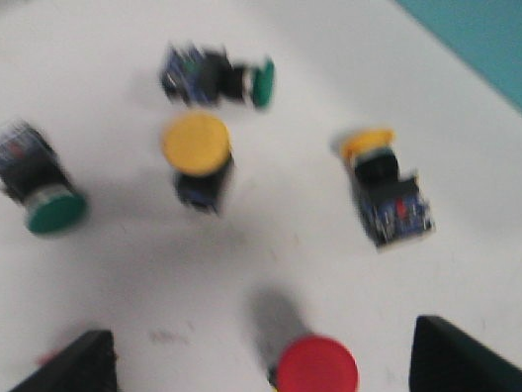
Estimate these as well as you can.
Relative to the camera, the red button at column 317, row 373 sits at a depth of twenty-two centimetres.
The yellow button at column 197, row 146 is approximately four centimetres in width.
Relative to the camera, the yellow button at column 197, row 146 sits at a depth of twenty-seven centimetres.
